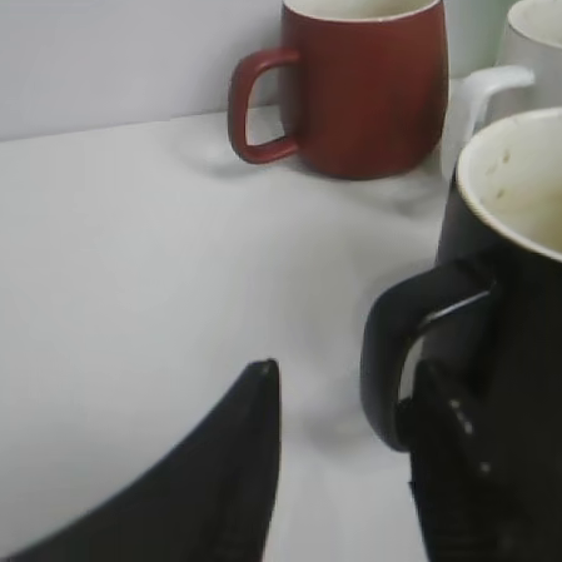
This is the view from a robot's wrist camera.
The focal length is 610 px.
<question>Teleop check — nudging the hand 0.08m forward, would it still be short of the cup located at column 362, row 51?</question>
<answer>yes</answer>
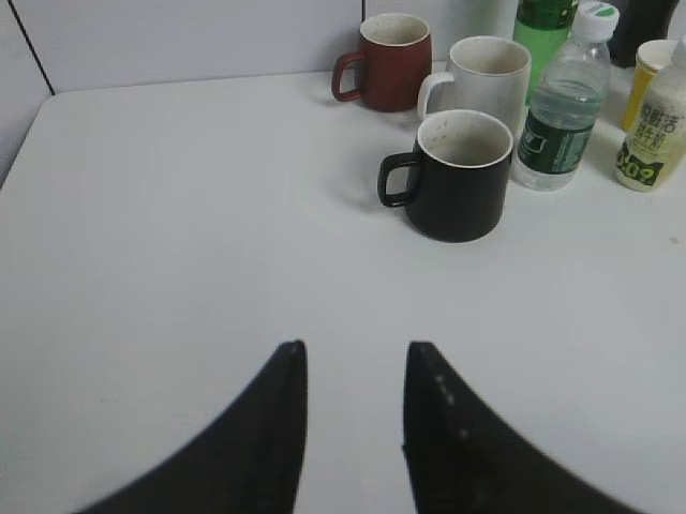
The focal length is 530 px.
<question>Teleop check — nudging the hand 0.9m forward, would it still be short of the bottle located at column 568, row 99?</question>
<answer>no</answer>
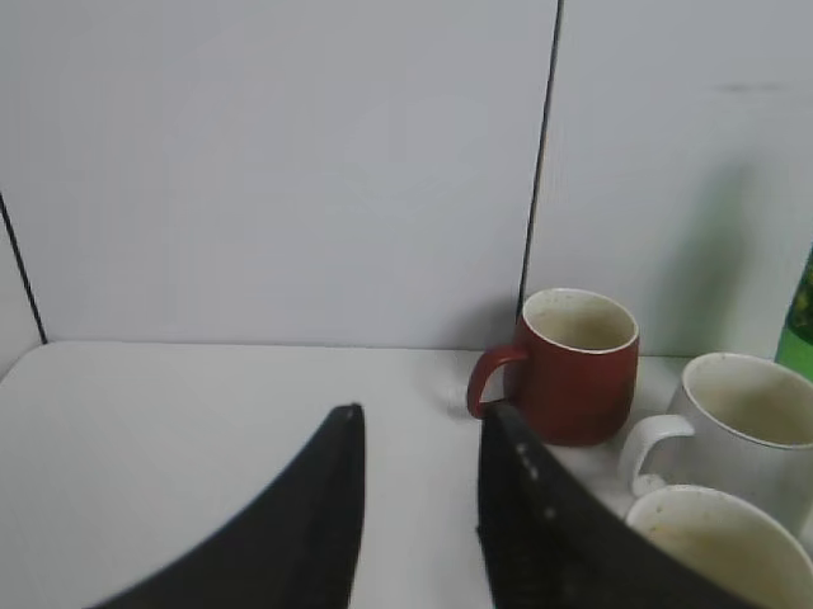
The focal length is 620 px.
<question>Teleop check — nudging the hand 0.5m forward, would it still be short of the cup located at column 572, row 355?</question>
<answer>no</answer>
